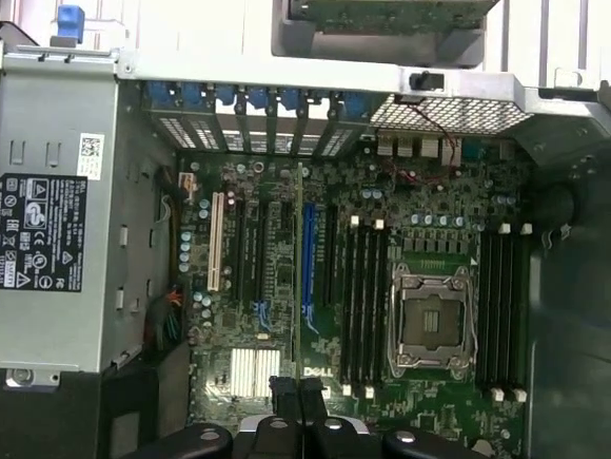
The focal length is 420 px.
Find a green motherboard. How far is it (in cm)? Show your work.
Location: (383, 269)
Opposite edges: (185, 293), (521, 302)
Apparent size = √((521 − 185)² + (302 − 293)²) = 336 px
Actual size ≈ 30.5 cm
Distance from the camera = focal length × actual size / apparent size = 420 × 30.5 / 336 = 38.1 cm
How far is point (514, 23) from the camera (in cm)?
41.0
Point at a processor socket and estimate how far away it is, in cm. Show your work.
Location: (430, 306)
Opposite edges: (430, 367), (433, 276)
Apparent size = √((433 − 430)² + (367 − 276)²) = 91 px
Actual size ≈ 8.3 cm
Distance from the camera = focal length × actual size / apparent size = 420 × 8.3 / 91 = 38.3 cm
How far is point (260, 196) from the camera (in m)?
0.379
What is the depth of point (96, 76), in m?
0.230
